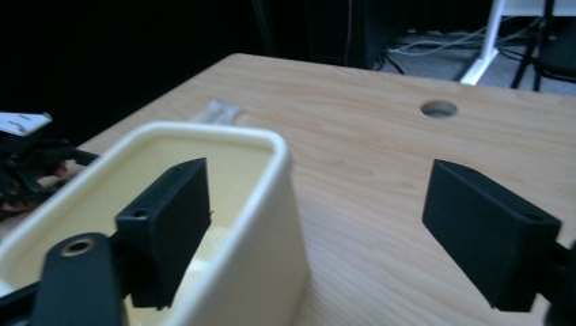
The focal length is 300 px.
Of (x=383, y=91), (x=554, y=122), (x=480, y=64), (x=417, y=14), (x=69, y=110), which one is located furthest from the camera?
(x=417, y=14)

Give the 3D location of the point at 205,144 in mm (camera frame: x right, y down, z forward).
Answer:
(-73, -16, 265)

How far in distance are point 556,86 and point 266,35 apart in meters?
1.42

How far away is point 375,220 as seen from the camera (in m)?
0.32

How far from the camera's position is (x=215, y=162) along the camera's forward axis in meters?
0.27

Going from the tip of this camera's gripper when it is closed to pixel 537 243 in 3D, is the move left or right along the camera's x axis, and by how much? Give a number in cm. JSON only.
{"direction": "right", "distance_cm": 4.4}

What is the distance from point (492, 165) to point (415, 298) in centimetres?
19.3

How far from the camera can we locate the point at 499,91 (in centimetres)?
44.0

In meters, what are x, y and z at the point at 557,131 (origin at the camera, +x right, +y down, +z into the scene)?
(0.329, -0.039, 0.357)

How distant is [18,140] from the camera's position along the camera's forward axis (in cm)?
40.6

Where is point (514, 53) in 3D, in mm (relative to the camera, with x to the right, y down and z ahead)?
(1279, -616, 1653)

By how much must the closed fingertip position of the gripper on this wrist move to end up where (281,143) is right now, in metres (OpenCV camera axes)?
(-0.013, -0.021, 0.109)

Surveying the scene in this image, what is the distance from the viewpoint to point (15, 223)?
1.417 feet

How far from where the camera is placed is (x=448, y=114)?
430 mm

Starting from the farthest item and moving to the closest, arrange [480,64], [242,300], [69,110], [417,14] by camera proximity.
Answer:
1. [417,14]
2. [480,64]
3. [69,110]
4. [242,300]

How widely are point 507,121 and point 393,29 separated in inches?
70.53

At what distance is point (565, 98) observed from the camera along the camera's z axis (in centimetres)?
39.8

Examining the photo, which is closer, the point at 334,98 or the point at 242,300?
the point at 242,300

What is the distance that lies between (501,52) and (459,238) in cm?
209.6

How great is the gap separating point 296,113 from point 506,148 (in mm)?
300

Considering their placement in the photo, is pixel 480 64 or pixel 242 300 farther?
pixel 480 64

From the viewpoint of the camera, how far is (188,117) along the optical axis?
578 mm

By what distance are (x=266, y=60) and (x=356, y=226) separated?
0.53 meters

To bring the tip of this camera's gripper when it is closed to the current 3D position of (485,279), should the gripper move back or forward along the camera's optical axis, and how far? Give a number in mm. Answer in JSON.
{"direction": "back", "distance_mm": 40}

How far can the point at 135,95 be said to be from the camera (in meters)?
0.98

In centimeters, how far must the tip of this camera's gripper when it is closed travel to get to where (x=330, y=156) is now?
29.9

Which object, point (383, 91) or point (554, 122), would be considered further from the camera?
point (383, 91)
